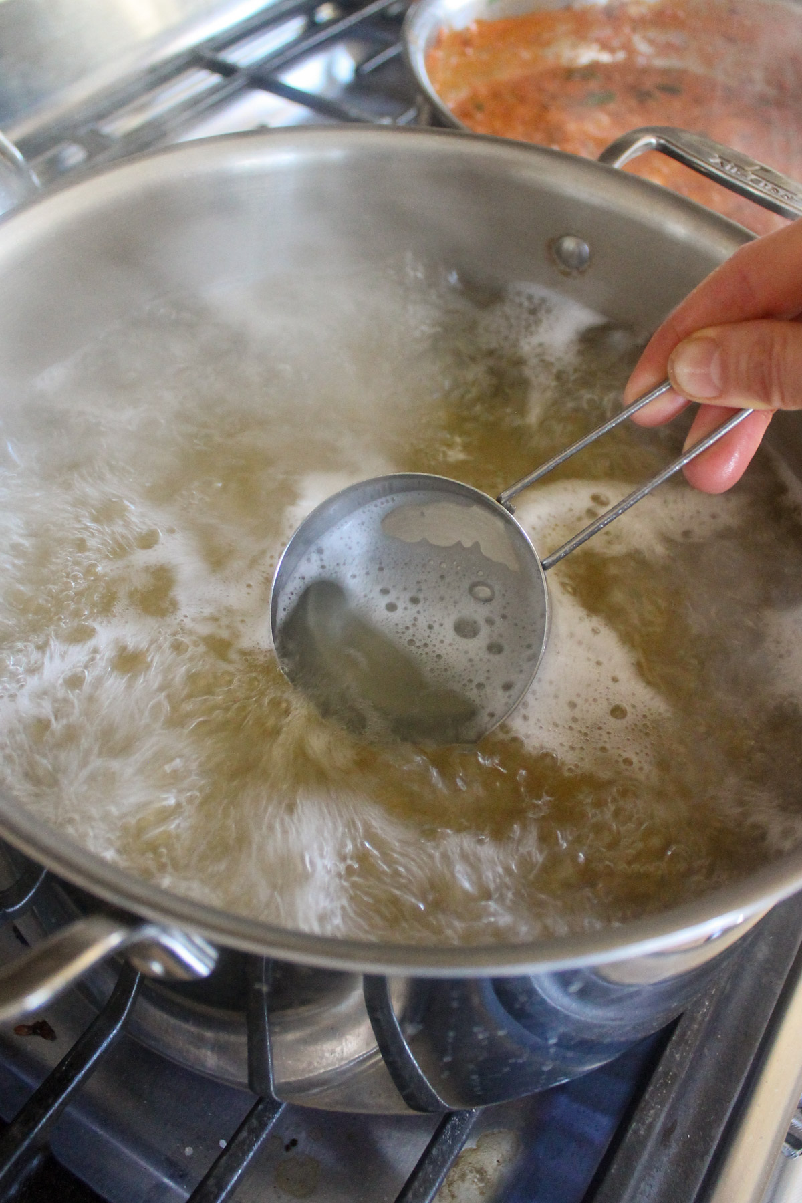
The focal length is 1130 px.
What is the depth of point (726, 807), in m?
0.272
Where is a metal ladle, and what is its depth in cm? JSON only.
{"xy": [426, 601], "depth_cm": 28.9}
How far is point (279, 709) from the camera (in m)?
0.281
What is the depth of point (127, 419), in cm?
32.3
